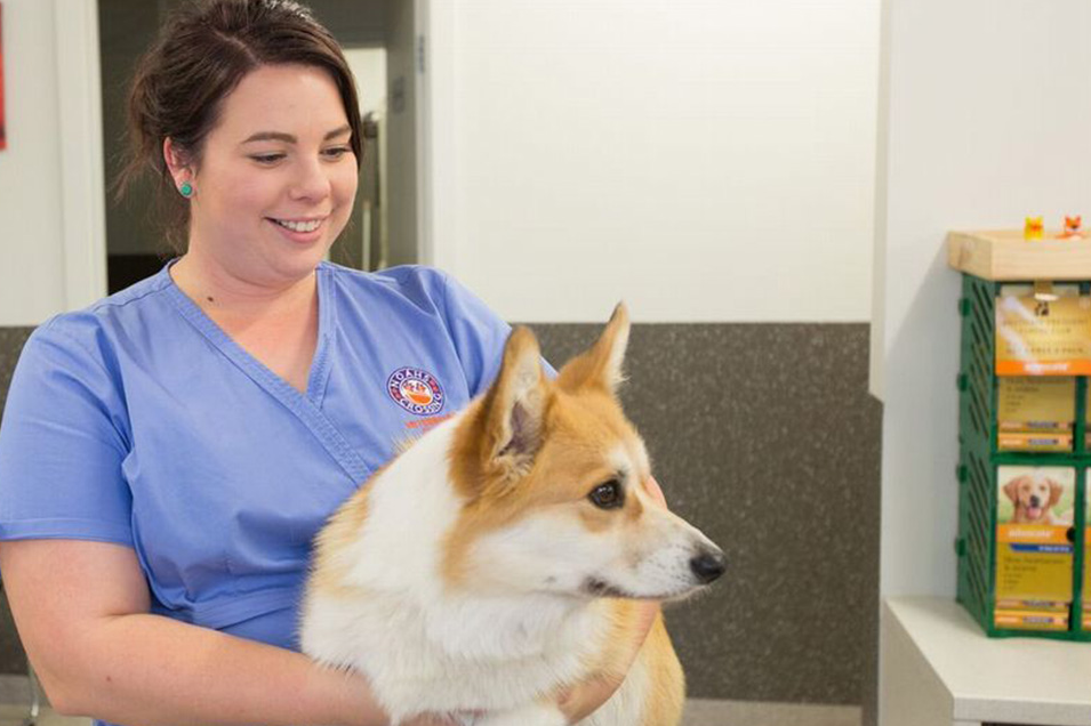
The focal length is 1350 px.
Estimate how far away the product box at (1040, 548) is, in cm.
194.8
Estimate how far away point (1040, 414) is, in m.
1.94
